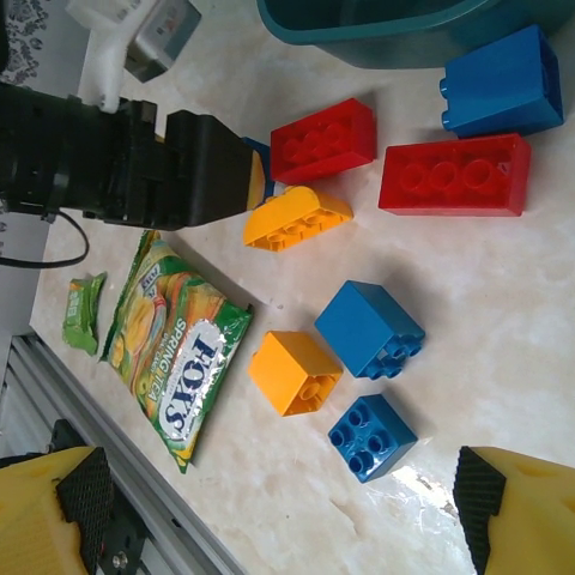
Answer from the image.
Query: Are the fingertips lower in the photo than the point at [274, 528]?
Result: no
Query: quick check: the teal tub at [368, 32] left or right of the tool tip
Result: right
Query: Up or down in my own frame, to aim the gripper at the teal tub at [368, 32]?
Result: up
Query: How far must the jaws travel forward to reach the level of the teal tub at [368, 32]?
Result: 156 mm
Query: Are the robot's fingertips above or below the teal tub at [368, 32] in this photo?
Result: below
